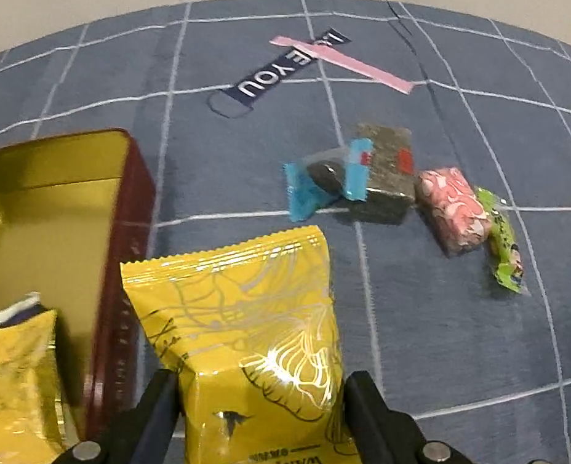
The camera depth at point (363, 248) is 21.8 cm.
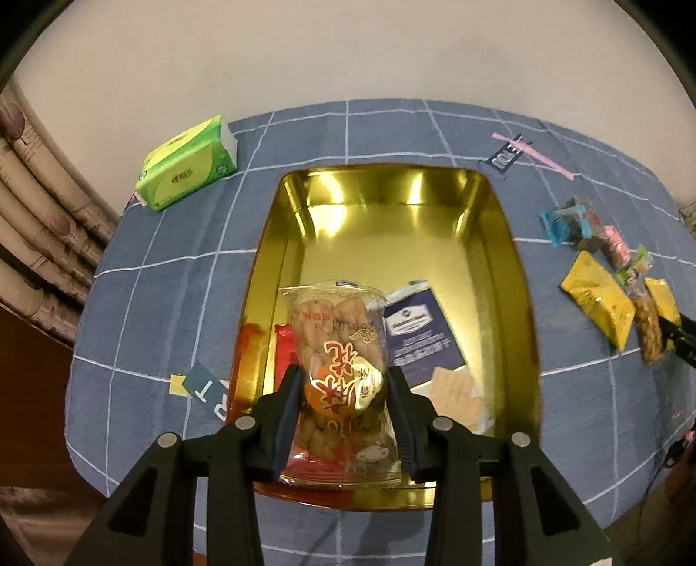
The camera depth at the green tissue pack at (187, 168) is 26.0 cm.
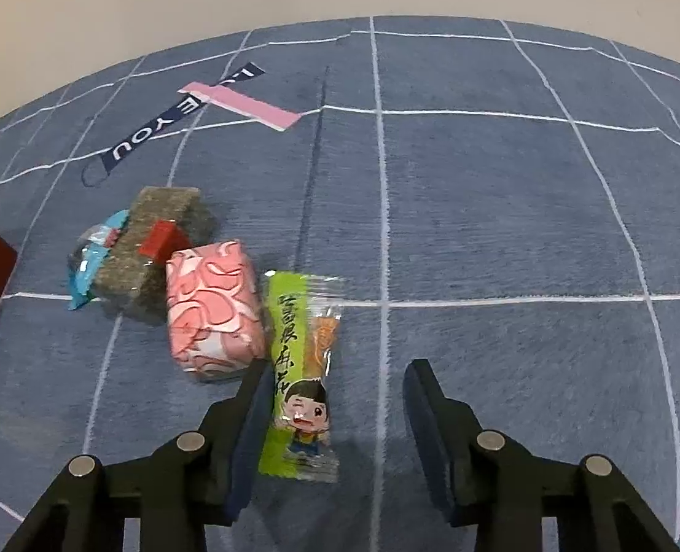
The camera depth at point (360, 143) is 19.9 cm.
